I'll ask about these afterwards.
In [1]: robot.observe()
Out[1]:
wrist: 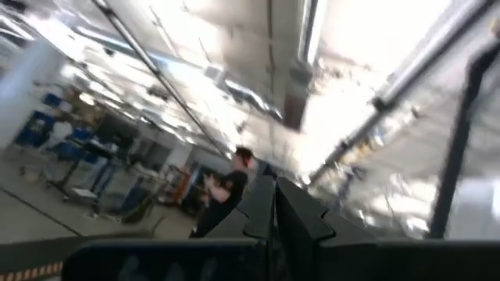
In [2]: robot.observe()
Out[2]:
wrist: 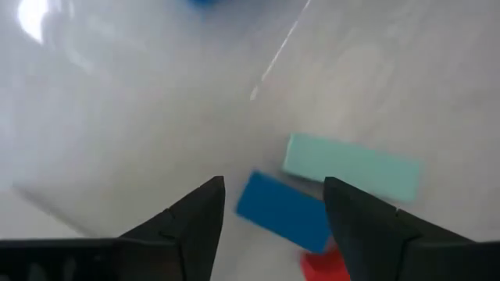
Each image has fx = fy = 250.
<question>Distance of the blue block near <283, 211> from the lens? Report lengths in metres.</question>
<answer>around 0.18 m</answer>
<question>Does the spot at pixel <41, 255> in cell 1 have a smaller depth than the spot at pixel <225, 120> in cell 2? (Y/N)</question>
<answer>N</answer>
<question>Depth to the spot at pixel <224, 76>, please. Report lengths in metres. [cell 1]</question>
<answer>around 3.38 m</answer>
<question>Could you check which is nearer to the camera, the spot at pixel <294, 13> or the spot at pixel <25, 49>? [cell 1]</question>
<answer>the spot at pixel <294, 13></answer>
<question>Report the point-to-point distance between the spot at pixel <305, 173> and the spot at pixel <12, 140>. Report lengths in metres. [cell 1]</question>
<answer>around 4.58 m</answer>
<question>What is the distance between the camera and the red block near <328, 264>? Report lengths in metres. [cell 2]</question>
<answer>around 0.18 m</answer>
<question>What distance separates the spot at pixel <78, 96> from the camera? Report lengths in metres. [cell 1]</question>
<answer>around 4.22 m</answer>
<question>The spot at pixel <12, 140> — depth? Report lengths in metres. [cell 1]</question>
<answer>around 3.60 m</answer>
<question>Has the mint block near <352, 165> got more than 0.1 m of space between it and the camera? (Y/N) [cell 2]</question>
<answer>Y</answer>
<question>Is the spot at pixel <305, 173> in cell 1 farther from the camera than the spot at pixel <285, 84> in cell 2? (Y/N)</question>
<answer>Y</answer>
